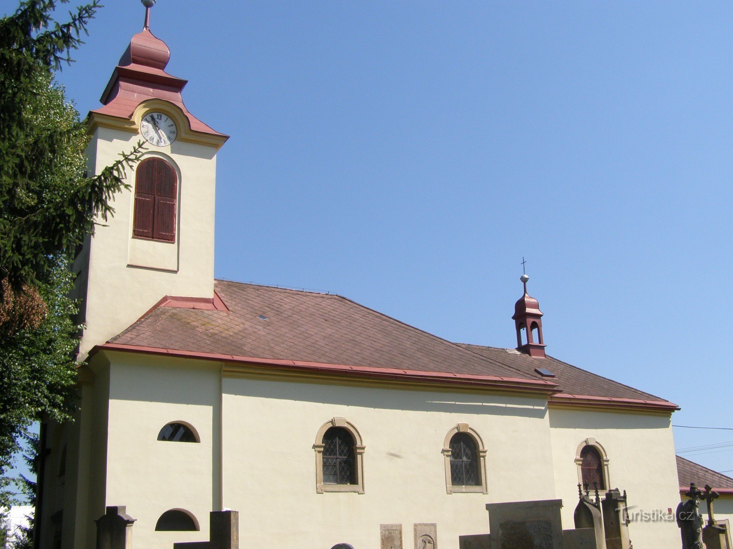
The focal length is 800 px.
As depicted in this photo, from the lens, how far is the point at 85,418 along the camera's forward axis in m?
16.4

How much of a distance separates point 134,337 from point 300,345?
3.81m

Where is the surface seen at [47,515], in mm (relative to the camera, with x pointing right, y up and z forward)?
(-7110, -5389, 17697)

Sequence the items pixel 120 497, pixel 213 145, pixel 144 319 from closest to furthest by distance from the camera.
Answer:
pixel 120 497 → pixel 144 319 → pixel 213 145

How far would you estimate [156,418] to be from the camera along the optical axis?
1568 cm

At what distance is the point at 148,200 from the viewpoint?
1921cm

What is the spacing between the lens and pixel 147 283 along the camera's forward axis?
60.4ft

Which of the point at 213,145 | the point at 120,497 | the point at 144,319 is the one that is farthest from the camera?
the point at 213,145

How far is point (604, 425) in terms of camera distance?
2206 cm

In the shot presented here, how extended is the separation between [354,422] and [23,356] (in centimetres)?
694

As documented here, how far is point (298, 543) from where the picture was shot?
16.0 metres

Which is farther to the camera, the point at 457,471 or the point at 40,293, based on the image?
the point at 457,471

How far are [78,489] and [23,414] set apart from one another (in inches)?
82.5

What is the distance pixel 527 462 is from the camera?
63.7ft

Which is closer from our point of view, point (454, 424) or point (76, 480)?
point (76, 480)

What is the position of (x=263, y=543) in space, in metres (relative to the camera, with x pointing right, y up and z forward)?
(-2.03, -5.31, 15.60)

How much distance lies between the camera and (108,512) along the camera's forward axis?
41.5ft

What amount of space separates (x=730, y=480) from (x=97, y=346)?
22.1m

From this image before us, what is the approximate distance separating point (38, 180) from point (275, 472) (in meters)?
7.29

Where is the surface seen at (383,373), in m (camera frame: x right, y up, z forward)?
(0.38, -2.24, 17.98)

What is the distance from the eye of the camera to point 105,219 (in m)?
13.3

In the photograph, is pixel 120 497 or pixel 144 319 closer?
pixel 120 497

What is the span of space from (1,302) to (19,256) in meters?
1.00
